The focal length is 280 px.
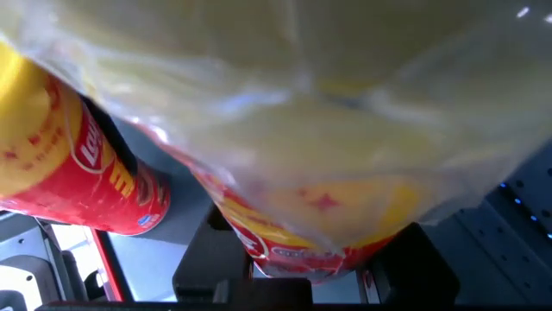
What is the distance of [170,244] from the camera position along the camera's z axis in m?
0.261

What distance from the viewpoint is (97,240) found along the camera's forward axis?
0.263m

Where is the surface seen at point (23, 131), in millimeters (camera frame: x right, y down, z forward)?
(-105, -10, 117)

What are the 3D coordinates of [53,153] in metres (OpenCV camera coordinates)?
(-0.105, -0.001, 0.133)

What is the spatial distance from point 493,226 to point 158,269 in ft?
0.972

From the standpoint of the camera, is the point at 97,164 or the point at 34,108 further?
the point at 97,164

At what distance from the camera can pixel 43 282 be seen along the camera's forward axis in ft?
1.193

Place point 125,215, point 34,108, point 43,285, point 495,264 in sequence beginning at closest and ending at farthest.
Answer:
point 34,108, point 125,215, point 495,264, point 43,285

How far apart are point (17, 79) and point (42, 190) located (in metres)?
0.052

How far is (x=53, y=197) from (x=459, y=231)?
0.314m

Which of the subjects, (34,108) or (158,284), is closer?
(34,108)

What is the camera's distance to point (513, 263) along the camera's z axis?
23.9 centimetres

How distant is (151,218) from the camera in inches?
9.65

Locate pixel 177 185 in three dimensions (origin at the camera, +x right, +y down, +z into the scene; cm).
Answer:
(-9.7, 3.0, 28.1)

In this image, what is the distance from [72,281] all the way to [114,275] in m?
0.202

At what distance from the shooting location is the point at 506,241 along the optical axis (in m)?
0.235

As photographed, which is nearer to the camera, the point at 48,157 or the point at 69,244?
the point at 48,157

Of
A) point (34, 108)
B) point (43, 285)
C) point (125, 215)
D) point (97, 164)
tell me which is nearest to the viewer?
point (34, 108)

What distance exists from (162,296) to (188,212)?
0.074m

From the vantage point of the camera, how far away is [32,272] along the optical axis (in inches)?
14.29

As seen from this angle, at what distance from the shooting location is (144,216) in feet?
0.764

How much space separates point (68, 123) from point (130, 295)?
0.573ft

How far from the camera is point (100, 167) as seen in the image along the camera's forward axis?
0.167 m
